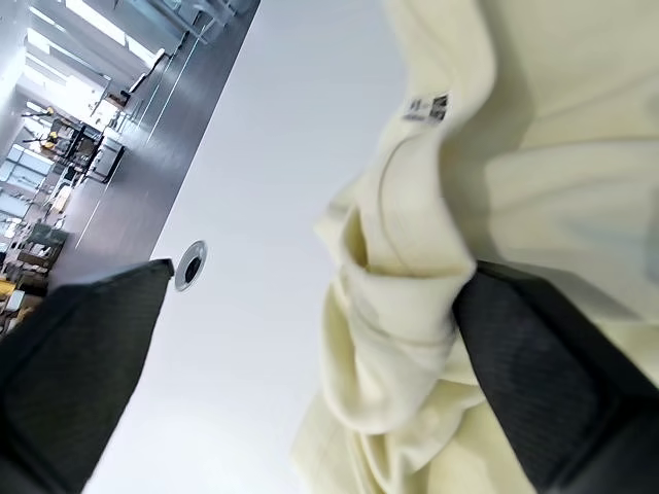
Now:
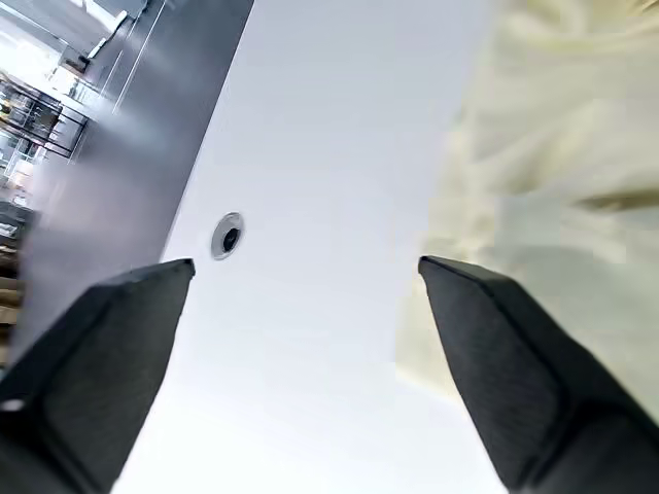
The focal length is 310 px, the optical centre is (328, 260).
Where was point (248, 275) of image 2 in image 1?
[199, 309]
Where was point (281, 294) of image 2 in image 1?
[220, 334]
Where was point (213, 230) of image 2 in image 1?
[181, 257]
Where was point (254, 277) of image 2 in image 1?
[203, 312]
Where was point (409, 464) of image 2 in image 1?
out of view
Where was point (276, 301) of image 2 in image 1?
[215, 341]
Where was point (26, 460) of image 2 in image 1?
on the gripper
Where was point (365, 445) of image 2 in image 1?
out of view
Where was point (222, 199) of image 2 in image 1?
[195, 227]
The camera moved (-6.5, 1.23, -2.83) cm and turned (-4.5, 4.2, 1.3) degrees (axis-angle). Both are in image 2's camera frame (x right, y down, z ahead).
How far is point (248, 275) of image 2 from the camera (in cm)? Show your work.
Match in image 1: (199, 309)
Lens distortion: small
Without the rotation = (199, 309) rotated by (4.5, -4.2, -1.3) degrees = (174, 289)
Shift in x = 174 − 248 = -74 px
Pixels from centre = 174 − 328 = -154 px
Depth = (focal length × move right − pixels from centre × move ahead) ÷ shift = (310 × (-6.5) − (-154) × (-2.83)) ÷ (-74) = (-2015 − 435.82) ÷ (-74) = -2450.82 ÷ (-74) = 33.1 cm
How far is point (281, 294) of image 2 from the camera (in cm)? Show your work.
Match in image 1: (220, 334)
Lens distortion: small
Without the rotation = (220, 334) rotated by (4.5, -4.2, -1.3) degrees = (197, 313)
Shift in x = 197 − 281 = -84 px
Pixels from centre = 197 − 328 = -131 px
Depth = (focal length × move right − pixels from centre × move ahead) ÷ shift = (310 × (-6.5) − (-131) × (-2.83)) ÷ (-84) = (-2015 − 370.73) ÷ (-84) = -2385.73 ÷ (-84) = 28.4 cm
